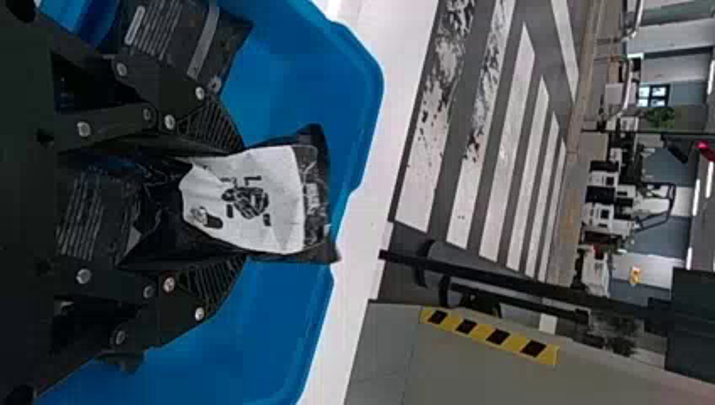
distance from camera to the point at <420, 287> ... 236 centimeters
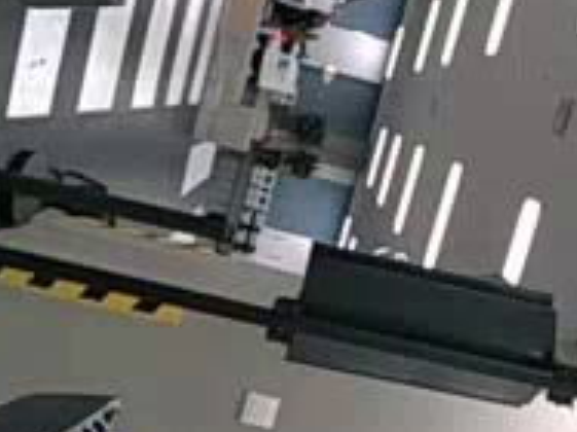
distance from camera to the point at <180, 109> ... 580 centimeters
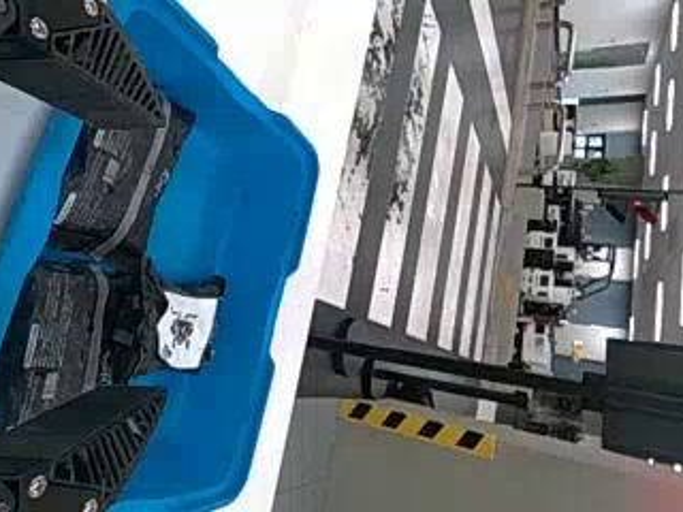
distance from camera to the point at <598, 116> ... 945 centimeters
